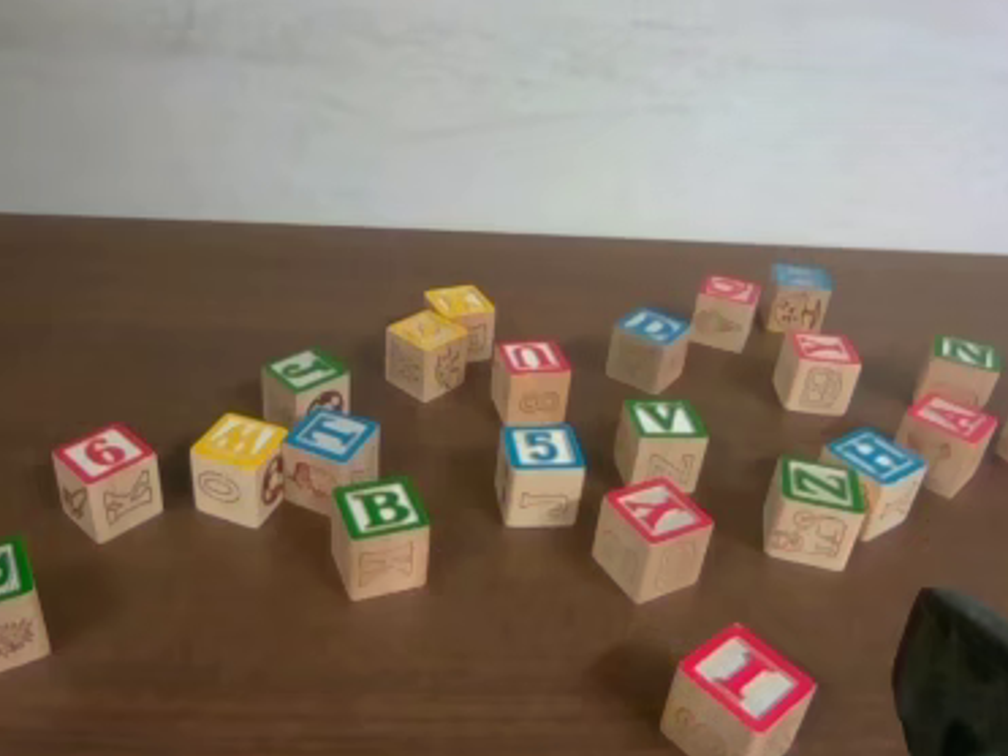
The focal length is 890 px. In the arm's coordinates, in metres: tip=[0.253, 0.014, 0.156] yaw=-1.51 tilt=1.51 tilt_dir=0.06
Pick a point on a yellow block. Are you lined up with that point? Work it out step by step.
Yellow block: pixel (240, 441)
Where the gripper would land if lowered straight down: below the picture
Error right in the picture ≈ -0.062 m
Error up in the picture ≈ 0.223 m
Picture right, in the arm's axes = (cos(yaw), sin(yaw)) = (cos(-1.51), sin(-1.51)) = (0.061, -0.998)
Picture up, in the arm's axes = (-sin(yaw), cos(yaw)) = (0.998, 0.061)
Move = error right * picture right + error up * picture up = -0.062 * (0.061, -0.998) + 0.223 * (0.998, 0.061) = (0.219, 0.075) m
Goal = tip + move = (0.253, 0.014) + (0.219, 0.075) = (0.472, 0.089) m
Distance to move = sqrt(0.219^2 + 0.075^2) = 0.231 m
Lined up (within 0.02 m)? 0.231 >= 0.02, so no
